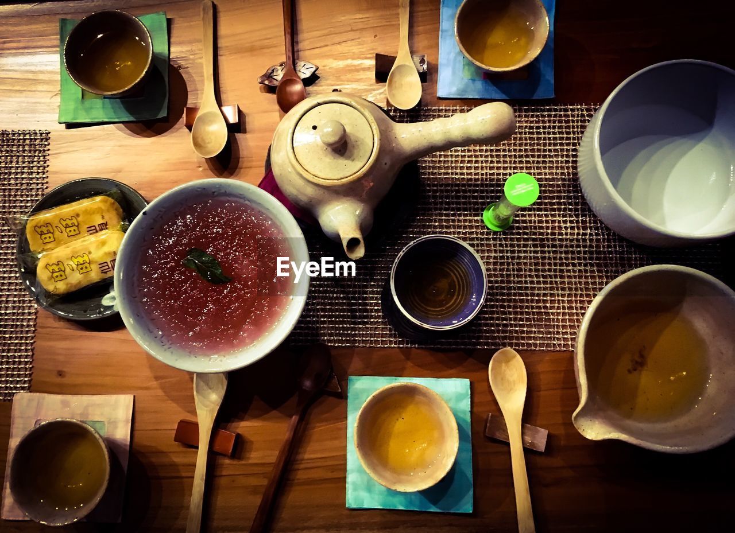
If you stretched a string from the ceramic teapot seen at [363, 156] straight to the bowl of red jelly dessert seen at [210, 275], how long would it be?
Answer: 15.2 cm
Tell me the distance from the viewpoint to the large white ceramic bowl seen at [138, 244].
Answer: 42.0 cm
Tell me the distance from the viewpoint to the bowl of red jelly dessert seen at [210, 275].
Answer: 43.4 cm
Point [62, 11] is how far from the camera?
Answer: 53.4 cm
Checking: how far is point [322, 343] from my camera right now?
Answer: 48.9 cm
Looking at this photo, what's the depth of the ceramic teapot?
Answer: 40.6 cm
